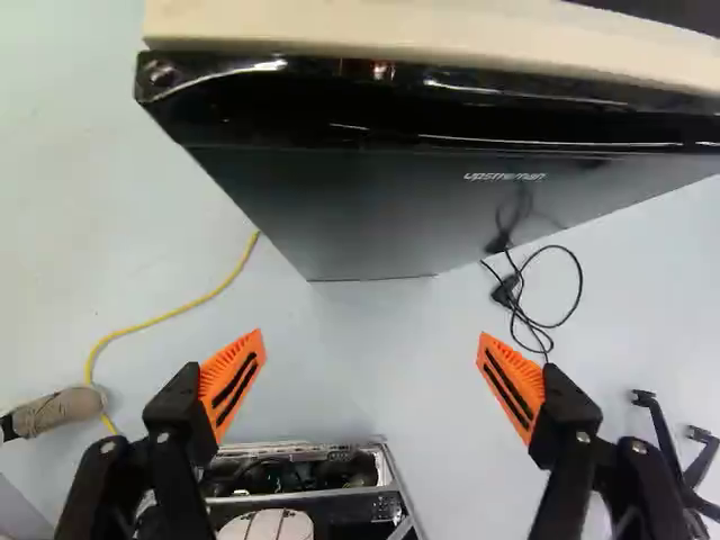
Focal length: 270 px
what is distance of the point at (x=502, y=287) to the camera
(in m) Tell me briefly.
The point at (x=502, y=287) is at a depth of 1.009m.

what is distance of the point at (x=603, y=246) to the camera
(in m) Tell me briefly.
The point at (x=603, y=246) is at a depth of 1.103m.

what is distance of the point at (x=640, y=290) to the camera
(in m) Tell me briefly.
The point at (x=640, y=290) is at a depth of 1.105m.

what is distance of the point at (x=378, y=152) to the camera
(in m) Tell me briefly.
The point at (x=378, y=152) is at a depth of 0.181m.

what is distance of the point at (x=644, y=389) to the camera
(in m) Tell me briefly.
The point at (x=644, y=389) is at a depth of 1.059m.

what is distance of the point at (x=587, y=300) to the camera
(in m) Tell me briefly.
The point at (x=587, y=300) is at a depth of 1.065m.

